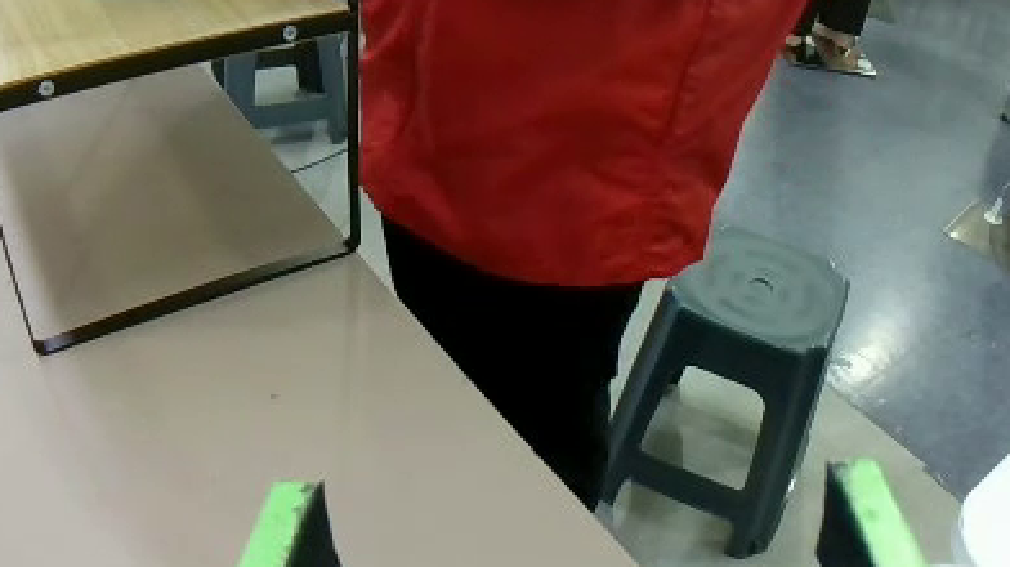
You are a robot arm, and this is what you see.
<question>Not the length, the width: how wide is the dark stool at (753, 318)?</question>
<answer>0.27 m</answer>
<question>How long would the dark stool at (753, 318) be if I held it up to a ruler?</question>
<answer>0.42 m</answer>
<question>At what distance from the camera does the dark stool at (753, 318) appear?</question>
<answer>1.27 m</answer>
